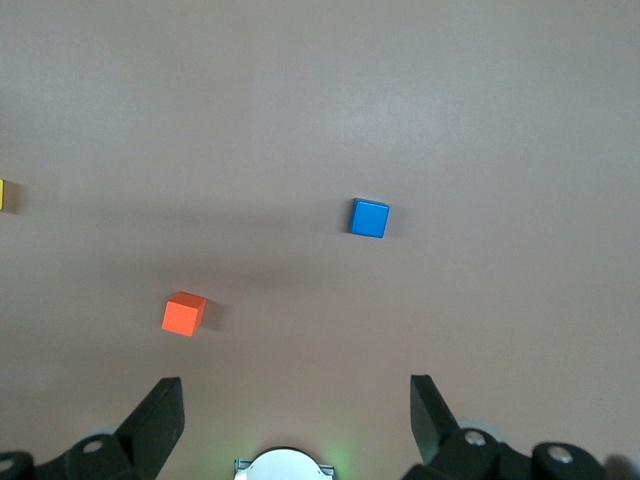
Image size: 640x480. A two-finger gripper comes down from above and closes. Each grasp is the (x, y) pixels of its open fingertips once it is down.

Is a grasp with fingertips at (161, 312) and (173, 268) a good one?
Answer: No

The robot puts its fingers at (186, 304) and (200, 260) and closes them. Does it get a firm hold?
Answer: No

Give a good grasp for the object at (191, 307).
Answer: [[160, 312], [213, 311]]

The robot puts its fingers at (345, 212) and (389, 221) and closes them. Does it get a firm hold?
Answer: Yes

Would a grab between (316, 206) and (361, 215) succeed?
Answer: No

